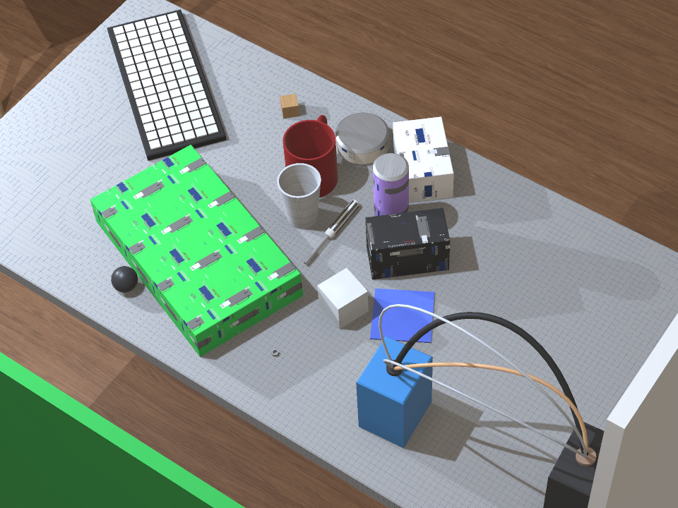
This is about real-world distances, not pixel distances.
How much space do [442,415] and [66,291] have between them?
1.961 ft

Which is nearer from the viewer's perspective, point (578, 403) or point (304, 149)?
point (578, 403)

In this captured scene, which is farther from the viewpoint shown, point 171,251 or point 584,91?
point 584,91

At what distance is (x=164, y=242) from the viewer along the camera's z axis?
2192 millimetres

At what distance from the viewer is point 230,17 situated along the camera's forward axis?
365.2 cm

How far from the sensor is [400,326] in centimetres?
215.6

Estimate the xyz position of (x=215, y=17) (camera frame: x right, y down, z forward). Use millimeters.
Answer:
(-304, -583, 3654)

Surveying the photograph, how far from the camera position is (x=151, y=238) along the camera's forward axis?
7.208ft

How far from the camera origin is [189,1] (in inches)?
145.28

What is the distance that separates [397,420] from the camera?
1.987m

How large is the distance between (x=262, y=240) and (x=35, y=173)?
0.420 m

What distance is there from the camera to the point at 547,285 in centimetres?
219.1

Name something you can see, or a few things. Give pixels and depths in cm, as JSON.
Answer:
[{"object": "tile", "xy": [400, 317], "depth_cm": 216.5}, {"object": "cube", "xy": [342, 298], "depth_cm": 212.9}]

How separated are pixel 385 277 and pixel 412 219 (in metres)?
0.100

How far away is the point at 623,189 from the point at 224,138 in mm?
1230

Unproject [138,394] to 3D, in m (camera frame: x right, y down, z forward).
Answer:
(-0.412, 0.287, 3.034)

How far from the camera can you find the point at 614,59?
3.520m

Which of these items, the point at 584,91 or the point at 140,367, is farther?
the point at 584,91
